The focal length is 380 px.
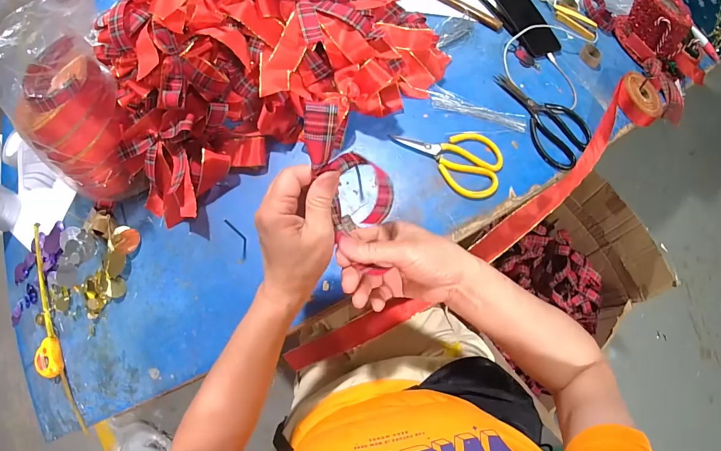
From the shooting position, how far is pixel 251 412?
1.059 ft

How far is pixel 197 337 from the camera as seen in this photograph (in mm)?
473

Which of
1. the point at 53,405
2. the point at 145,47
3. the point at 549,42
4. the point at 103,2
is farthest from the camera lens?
the point at 103,2

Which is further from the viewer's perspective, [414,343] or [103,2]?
[103,2]

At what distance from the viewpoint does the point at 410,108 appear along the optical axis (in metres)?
0.568

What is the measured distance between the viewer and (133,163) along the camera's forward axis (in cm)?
50.2

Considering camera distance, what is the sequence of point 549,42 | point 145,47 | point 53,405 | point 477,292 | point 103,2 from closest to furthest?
1. point 477,292
2. point 145,47
3. point 53,405
4. point 549,42
5. point 103,2

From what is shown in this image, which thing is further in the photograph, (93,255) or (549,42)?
(549,42)

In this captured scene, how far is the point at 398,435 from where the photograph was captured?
0.862 feet

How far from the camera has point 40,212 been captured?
560 mm

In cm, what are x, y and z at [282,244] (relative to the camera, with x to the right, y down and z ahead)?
(-6.4, 1.6, 30.8)

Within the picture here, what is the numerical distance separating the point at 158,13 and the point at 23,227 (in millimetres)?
560

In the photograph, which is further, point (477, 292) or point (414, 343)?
point (414, 343)

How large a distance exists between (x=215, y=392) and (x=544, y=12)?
2.764 feet

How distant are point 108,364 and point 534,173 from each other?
0.732 metres

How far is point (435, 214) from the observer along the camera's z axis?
518mm

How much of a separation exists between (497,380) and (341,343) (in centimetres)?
25.1

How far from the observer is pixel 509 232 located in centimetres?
59.6

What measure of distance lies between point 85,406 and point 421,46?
2.589 ft

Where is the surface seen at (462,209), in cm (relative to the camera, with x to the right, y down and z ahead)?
(14.6, -2.5, 51.9)

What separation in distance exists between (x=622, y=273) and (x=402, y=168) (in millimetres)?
774

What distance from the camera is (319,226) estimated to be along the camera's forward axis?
321mm

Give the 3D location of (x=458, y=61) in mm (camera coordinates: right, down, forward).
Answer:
(177, -283, 592)
